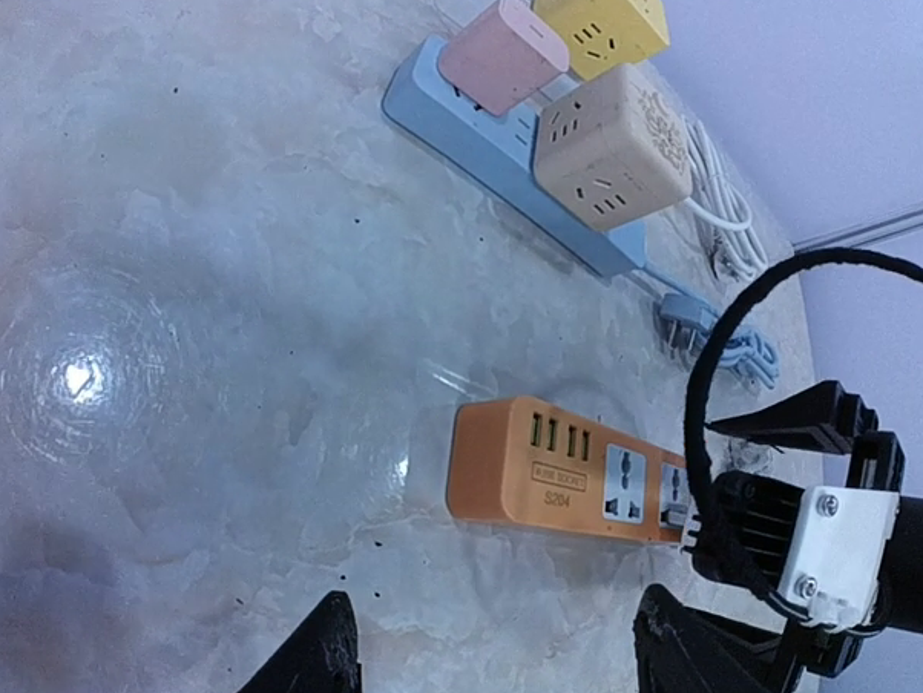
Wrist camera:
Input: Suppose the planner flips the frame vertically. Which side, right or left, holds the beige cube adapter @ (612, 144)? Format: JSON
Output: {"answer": "right"}
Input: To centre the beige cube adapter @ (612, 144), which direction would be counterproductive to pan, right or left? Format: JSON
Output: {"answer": "left"}
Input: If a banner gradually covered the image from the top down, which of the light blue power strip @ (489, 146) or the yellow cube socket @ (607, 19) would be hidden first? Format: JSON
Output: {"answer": "the yellow cube socket"}
